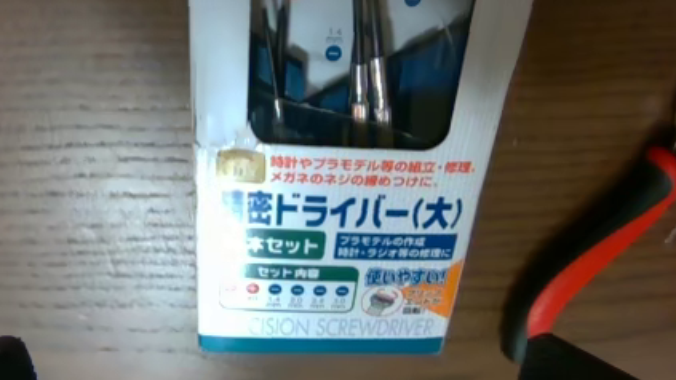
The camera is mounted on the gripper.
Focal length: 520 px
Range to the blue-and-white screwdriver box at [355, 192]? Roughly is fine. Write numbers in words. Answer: One hundred thirty-four millimetres
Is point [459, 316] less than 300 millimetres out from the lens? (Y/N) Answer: Y
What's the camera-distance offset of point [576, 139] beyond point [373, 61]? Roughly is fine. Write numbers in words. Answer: Thirty-nine millimetres
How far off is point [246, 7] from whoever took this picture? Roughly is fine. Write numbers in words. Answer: One hundred ten millimetres
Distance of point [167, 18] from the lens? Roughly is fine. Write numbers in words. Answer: One hundred twenty-nine millimetres
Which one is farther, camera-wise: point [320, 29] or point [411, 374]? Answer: Point [411, 374]
